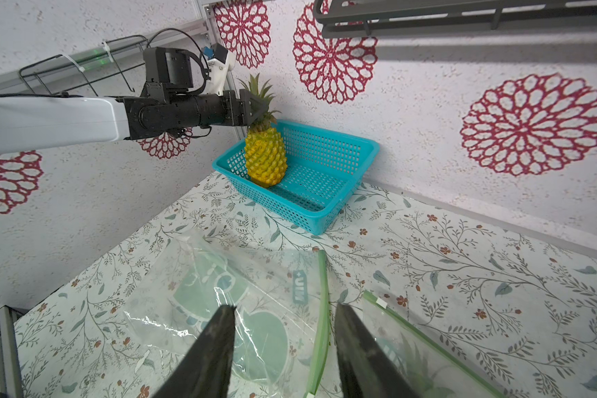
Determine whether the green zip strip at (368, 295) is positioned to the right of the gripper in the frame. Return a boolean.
true

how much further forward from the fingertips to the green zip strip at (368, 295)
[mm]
Roughly 188 millimeters.

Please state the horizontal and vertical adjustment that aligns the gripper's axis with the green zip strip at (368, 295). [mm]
128 millimeters to the right, 210 millimeters down.

